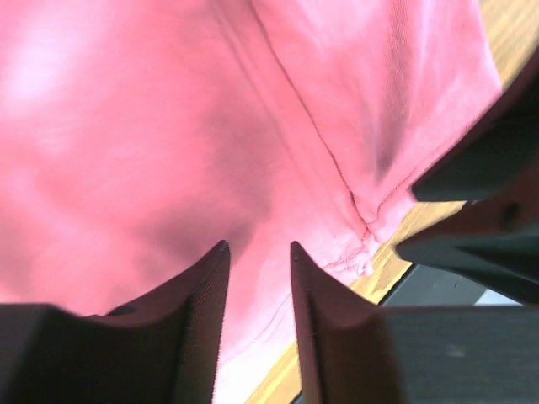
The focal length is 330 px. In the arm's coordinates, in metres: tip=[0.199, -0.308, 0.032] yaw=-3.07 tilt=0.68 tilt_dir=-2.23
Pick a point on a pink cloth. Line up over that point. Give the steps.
Pink cloth: pixel (169, 126)
Where the gripper would land: (239, 230)
Error right in the picture ≈ -0.029 m
Error up in the picture ≈ 0.054 m
Picture right, in the arm's axes = (cos(yaw), sin(yaw)) = (cos(-3.07), sin(-3.07)) = (-0.997, -0.072)
Picture up, in the arm's axes = (-sin(yaw), cos(yaw)) = (0.072, -0.997)
Move = error right · picture right + error up · picture up = -0.029 · (-0.997, -0.072) + 0.054 · (0.072, -0.997) = (0.033, -0.052) m
Target = tip + move = (0.199, -0.308) + (0.033, -0.052) = (0.232, -0.360) m
Length of the move = √(0.033² + (-0.052)²) = 0.062 m
Lined up before moving (within 0.02 m)? 0.062 ≥ 0.02, so no
